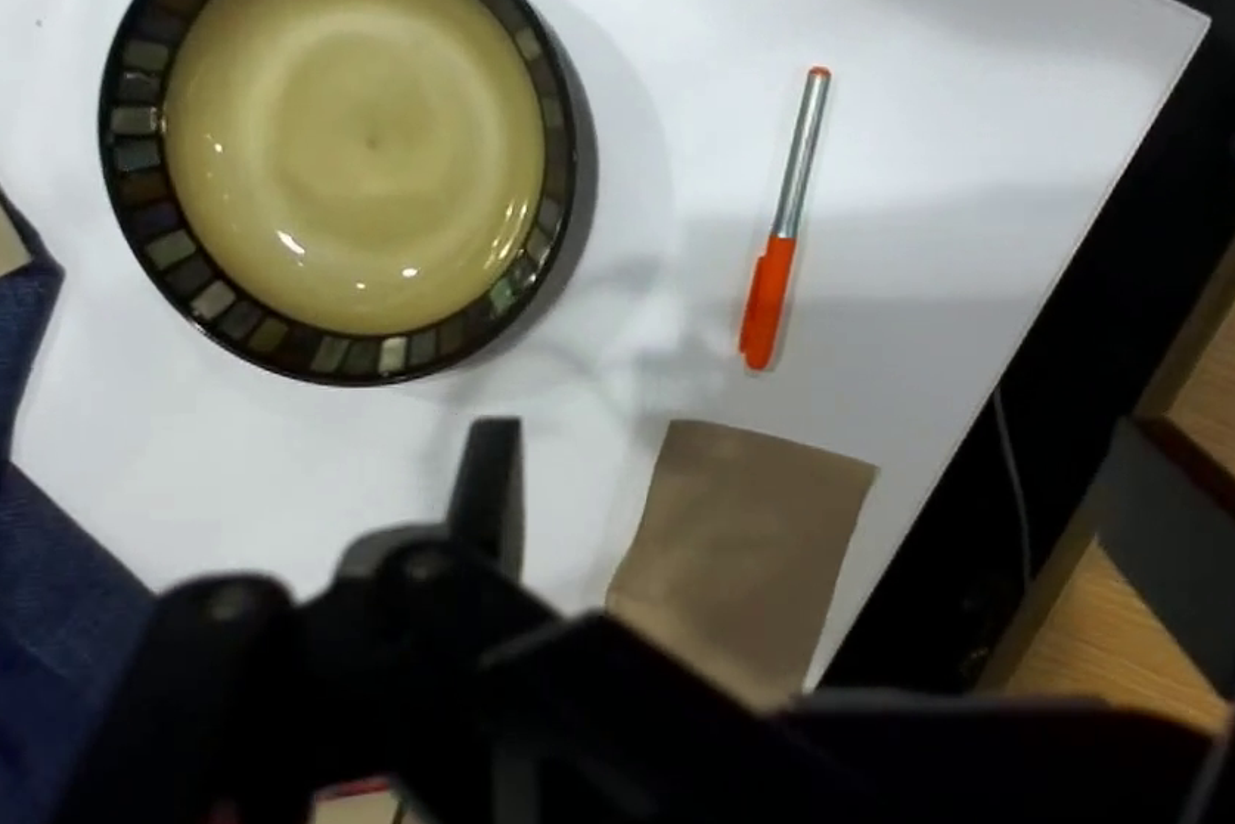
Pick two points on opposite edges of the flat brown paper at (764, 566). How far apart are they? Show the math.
True size ~ 10.6 cm
Endpoints: (640, 523), (835, 592)
Apparent size = sqrt((835 - 640)**2 + (592 - 523)**2) = 207 px
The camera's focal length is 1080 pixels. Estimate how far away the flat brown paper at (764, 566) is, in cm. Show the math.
Distance from the camera = focal length * true size / apparent size = 1080 * 10.6 / 207 = 55.3 cm
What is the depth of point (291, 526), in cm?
56.2
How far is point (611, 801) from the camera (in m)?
0.08
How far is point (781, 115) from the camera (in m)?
0.49
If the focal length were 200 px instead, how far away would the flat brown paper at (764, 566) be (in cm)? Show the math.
Distance from the camera = focal length * true size / apparent size = 200 * 10.6 / 207 = 10.2 cm
